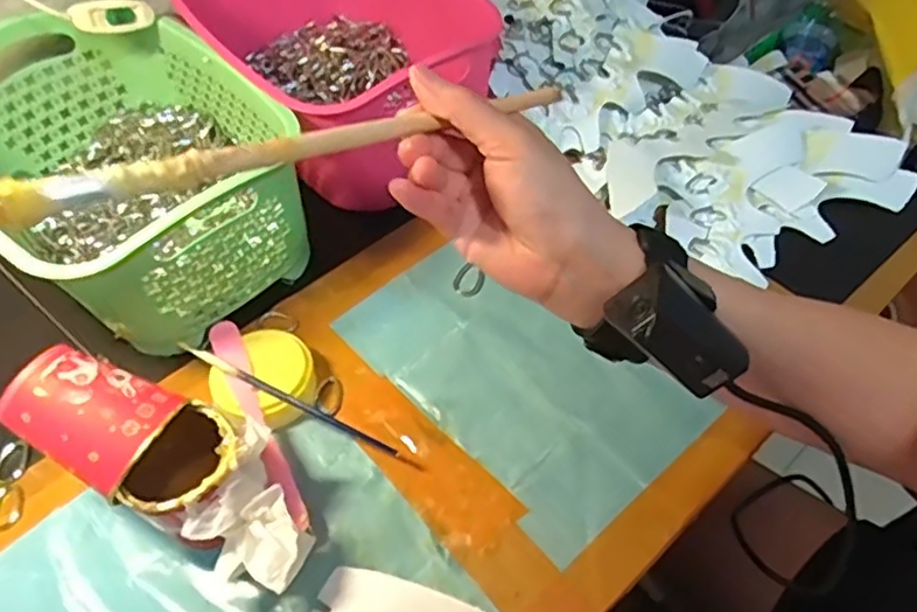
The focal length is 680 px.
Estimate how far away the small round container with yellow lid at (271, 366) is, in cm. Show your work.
Edges: (207, 380), (317, 380)
Real span ≈ 7.6 cm
Apparent span = 317 − 207 = 110 px
Distance from the camera = focal length × real span ÷ apparent span = 680 × 7.6 ÷ 110 = 47.0 cm
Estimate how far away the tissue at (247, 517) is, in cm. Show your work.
Edges: (216, 490), (293, 580)
Real span ≈ 6.8 cm
Apparent span = √((293 − 216)² + (580 − 490)²) = 118 px
Distance from the camera = focal length × real span ÷ apparent span = 680 × 6.8 ÷ 118 = 39.2 cm
